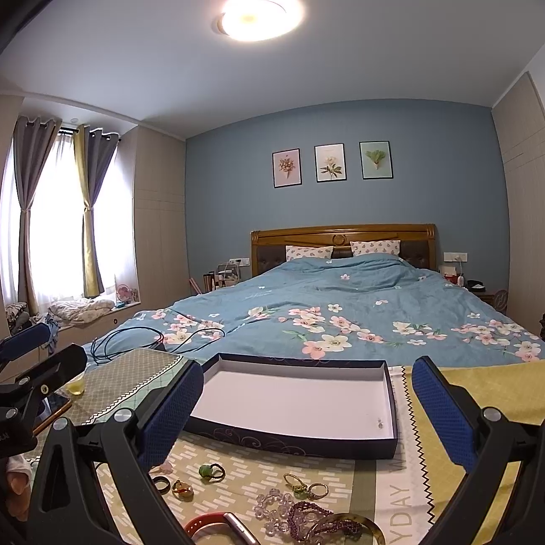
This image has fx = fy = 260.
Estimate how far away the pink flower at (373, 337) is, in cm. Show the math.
Real size ≈ 8.7 cm
Opposite edges: (356, 334), (383, 340)
Size in pixels = √((383 - 356)² + (340 - 334)²) = 28 px
Distance = focal length · real size / size in pixels = 260 · 8.7 / 28 = 80.8 cm
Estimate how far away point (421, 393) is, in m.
0.100
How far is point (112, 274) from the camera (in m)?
2.195
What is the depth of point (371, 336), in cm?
78.5
